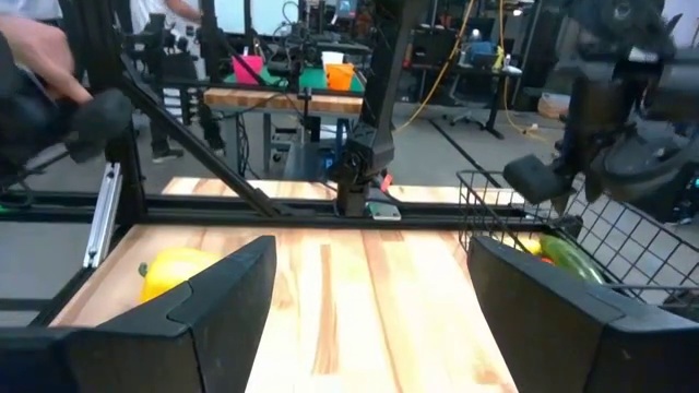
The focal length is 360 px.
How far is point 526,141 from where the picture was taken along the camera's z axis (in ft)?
13.264

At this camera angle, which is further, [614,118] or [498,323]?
[614,118]

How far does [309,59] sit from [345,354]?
60.18 inches

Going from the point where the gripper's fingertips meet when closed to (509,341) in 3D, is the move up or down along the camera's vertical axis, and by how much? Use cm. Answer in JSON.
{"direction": "down", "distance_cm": 1.7}

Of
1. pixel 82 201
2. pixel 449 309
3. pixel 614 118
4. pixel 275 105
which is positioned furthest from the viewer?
pixel 275 105

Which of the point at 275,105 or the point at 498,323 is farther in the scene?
the point at 275,105

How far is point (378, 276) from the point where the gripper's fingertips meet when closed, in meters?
0.413

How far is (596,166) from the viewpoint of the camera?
382mm

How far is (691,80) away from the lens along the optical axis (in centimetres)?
31.4

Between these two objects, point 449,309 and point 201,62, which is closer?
point 449,309

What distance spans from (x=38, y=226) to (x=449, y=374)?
63.2 cm

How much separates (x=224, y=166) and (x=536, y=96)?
17.146 ft

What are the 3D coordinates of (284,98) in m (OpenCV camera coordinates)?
(-0.270, -0.416, 1.553)

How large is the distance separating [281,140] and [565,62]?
2.705 m

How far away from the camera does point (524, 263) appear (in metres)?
0.083

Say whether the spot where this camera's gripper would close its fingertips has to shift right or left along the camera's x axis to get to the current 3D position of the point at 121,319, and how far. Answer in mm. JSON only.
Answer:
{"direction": "left", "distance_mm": 49}

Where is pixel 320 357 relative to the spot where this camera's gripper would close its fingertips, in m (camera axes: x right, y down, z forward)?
(-0.038, 0.157, 0.270)

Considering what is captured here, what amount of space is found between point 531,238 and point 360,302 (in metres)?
0.359

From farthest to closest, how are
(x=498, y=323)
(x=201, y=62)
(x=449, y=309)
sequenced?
1. (x=201, y=62)
2. (x=449, y=309)
3. (x=498, y=323)

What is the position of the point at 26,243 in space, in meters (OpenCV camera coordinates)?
(-0.462, 0.073, 0.509)

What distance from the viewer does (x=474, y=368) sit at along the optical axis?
0.381m

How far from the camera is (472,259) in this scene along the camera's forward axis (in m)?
0.105

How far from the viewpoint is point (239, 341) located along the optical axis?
7.8 centimetres

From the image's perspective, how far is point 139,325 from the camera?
5.8cm

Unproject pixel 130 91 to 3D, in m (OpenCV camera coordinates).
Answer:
(-0.301, -0.144, 0.492)

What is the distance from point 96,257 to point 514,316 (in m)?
0.556

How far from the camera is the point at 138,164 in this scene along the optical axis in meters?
0.547
